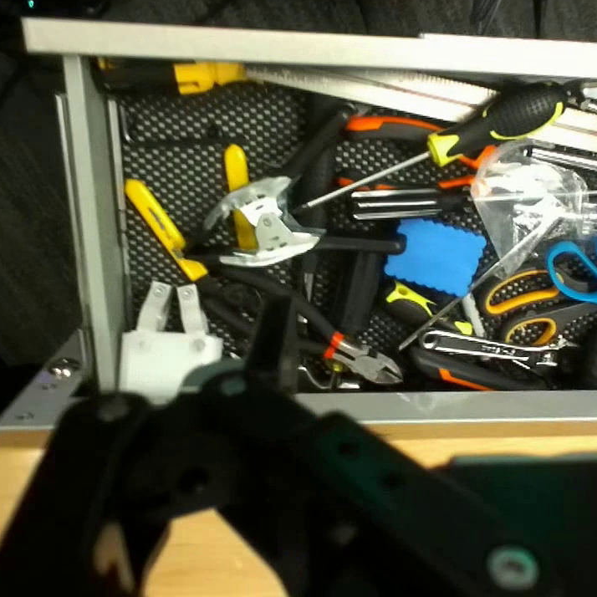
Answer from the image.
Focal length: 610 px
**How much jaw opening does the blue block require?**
about 2.1 inches

